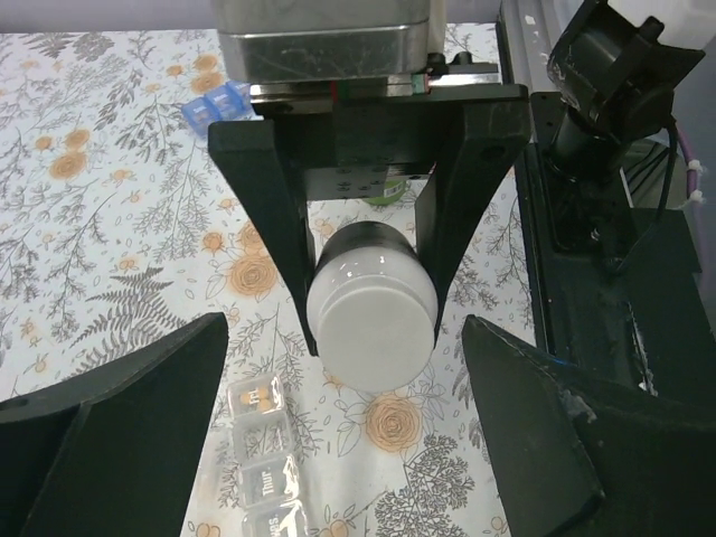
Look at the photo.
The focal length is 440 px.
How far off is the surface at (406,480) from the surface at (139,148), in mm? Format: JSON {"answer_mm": 425}
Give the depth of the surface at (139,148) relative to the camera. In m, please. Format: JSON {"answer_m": 0.475}
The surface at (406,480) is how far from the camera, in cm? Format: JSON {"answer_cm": 29.5}
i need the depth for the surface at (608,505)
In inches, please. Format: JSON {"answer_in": 2.7}
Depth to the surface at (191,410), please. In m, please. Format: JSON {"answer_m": 0.118}
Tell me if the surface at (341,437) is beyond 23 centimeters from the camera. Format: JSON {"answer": true}
